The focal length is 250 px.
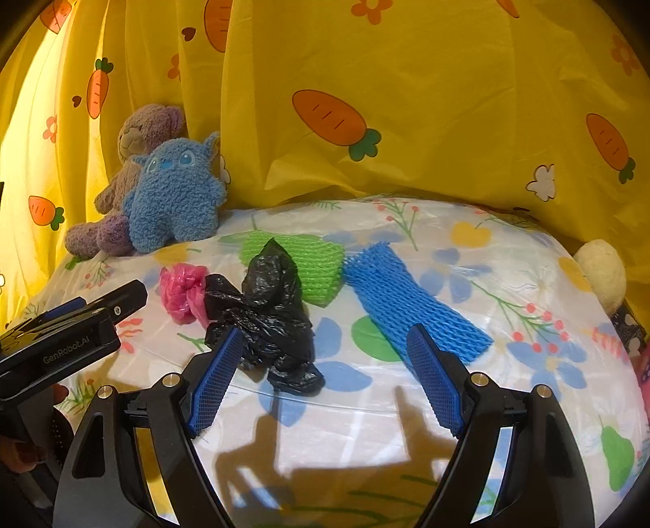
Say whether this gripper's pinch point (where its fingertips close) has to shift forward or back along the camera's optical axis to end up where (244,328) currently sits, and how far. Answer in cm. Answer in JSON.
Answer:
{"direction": "forward", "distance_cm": 4.1}

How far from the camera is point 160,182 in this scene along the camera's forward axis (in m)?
0.326

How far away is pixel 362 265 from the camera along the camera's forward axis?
0.903ft

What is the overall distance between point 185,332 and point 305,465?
171mm

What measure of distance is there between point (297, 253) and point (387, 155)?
0.239m

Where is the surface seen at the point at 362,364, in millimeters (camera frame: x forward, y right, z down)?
(185, 31, 77)

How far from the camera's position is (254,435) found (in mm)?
139

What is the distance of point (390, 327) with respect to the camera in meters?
0.204

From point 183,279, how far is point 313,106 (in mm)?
334

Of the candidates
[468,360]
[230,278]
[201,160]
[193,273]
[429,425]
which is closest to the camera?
[429,425]

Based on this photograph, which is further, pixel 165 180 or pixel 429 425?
pixel 165 180

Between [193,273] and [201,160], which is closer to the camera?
[193,273]

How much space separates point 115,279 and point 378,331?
14.99 inches

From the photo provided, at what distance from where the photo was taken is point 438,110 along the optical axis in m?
0.269

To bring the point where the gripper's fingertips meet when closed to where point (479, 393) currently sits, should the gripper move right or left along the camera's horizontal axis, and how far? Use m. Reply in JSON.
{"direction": "right", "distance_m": 0.050}

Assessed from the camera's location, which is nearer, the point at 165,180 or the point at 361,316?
the point at 361,316

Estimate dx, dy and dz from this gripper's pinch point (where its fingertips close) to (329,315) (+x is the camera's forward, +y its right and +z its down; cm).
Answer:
(10.4, 0.5, 1.0)

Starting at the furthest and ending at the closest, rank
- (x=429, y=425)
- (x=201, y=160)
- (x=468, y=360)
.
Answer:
(x=201, y=160)
(x=468, y=360)
(x=429, y=425)

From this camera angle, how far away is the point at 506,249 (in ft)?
0.893

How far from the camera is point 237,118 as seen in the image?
307 millimetres

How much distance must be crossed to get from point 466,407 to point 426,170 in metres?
0.363

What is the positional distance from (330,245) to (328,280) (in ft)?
0.133

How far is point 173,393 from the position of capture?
0.064 metres

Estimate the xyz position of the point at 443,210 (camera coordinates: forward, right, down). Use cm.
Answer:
(35.7, 19.0, -8.8)

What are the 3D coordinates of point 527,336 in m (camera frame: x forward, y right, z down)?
(0.176, 0.196, 0.068)

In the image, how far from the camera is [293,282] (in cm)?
19.7

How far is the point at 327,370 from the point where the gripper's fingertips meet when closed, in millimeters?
70
